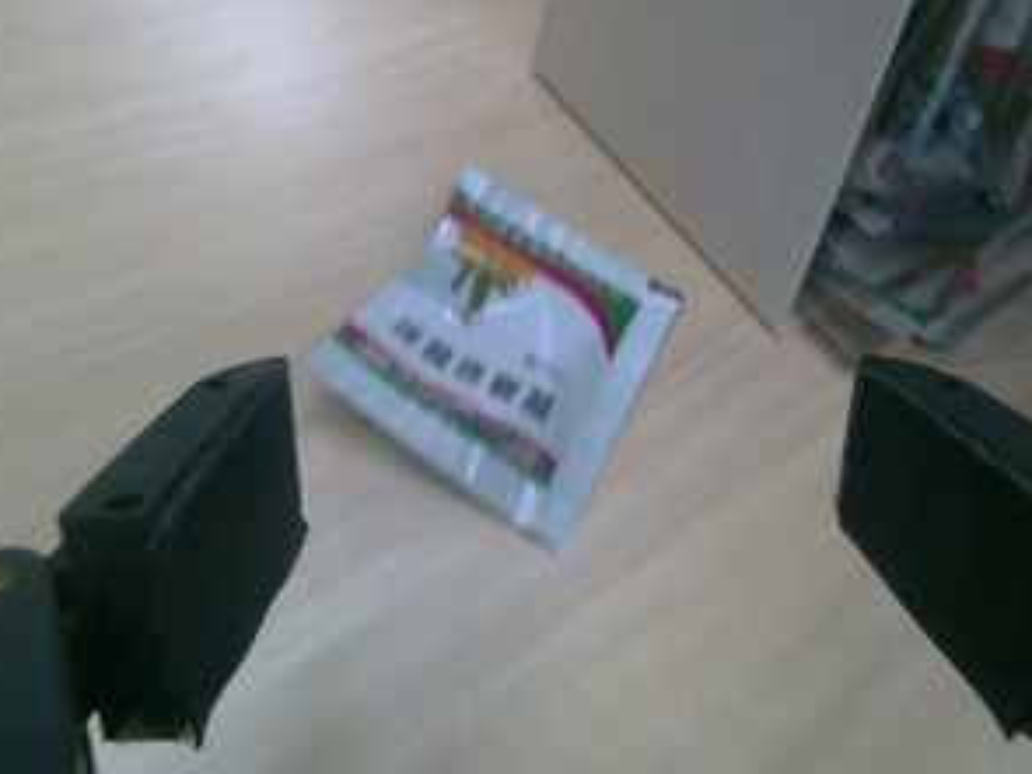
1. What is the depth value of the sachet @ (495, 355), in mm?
Roughly 183 mm
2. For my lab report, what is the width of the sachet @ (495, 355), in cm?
Roughly 6.7 cm
